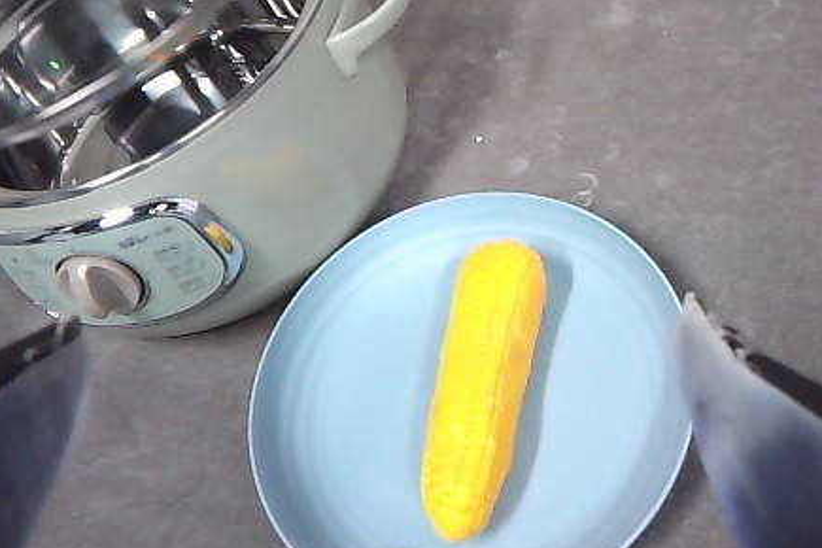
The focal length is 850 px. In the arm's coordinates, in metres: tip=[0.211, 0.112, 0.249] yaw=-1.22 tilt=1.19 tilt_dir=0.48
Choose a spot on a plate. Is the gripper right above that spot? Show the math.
Plate: pixel (337, 403)
Where the gripper would land: below the picture
Error right in the picture ≈ -0.097 m
Error up in the picture ≈ 0.136 m
Picture right, in the arm's axes = (cos(yaw), sin(yaw)) = (cos(-1.22), sin(-1.22)) = (0.344, -0.939)
Picture up, in the arm's axes = (-sin(yaw), cos(yaw)) = (0.939, 0.344)
Move = error right · picture right + error up · picture up = -0.097 · (0.344, -0.939) + 0.136 · (0.939, 0.344) = (0.094, 0.138) m
Target = tip + move = (0.211, 0.112) + (0.094, 0.138) = (0.305, 0.250) m
Length of the move = √(0.094² + 0.138²) = 0.167 m
Lined up (within 0.02 m)? 0.167 ≥ 0.02, so no
